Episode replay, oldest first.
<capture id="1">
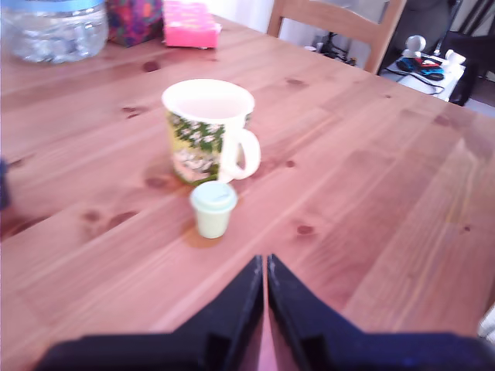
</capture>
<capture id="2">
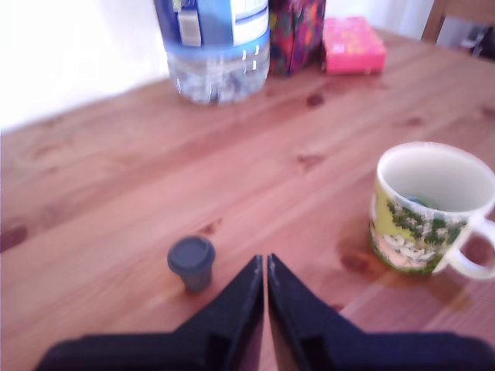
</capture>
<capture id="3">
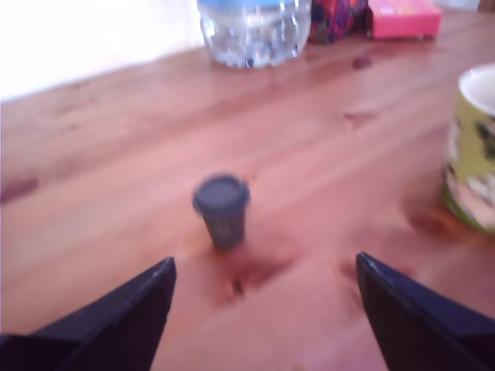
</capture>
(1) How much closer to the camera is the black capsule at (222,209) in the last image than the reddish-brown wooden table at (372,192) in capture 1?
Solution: 16.8cm.
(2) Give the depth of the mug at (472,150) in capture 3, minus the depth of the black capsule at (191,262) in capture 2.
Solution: -5.2cm.
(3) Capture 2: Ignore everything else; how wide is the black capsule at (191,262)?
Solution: 3.3cm.
